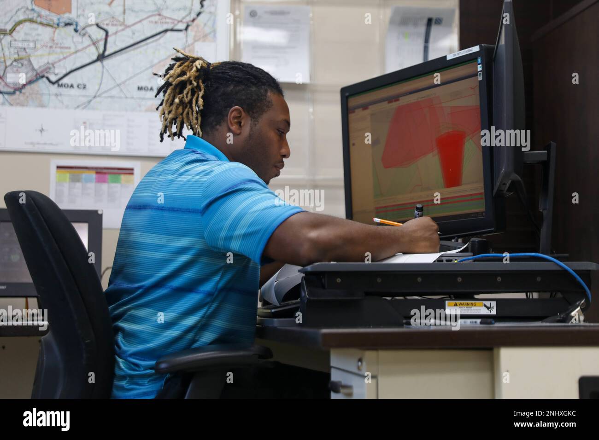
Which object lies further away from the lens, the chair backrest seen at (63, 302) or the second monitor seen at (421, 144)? the second monitor
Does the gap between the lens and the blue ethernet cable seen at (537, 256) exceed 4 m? nope
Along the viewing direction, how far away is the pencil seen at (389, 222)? ~2.00 m
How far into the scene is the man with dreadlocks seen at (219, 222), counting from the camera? ~1.72 m
